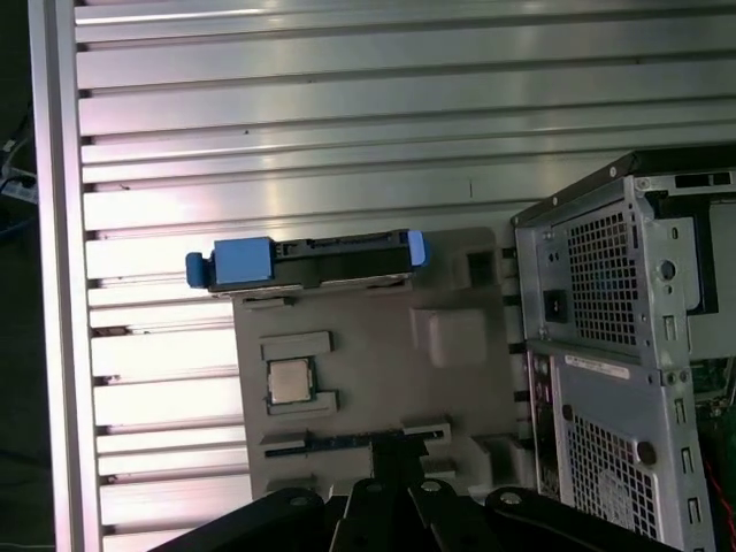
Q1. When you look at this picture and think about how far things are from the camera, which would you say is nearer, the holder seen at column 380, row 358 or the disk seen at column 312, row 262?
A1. the disk

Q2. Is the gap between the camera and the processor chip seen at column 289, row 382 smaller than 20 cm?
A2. nope

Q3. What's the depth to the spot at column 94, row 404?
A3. about 37 cm

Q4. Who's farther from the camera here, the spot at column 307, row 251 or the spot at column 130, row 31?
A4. the spot at column 130, row 31

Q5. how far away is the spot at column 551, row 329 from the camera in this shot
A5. about 35 cm

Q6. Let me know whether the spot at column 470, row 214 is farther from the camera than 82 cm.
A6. nope

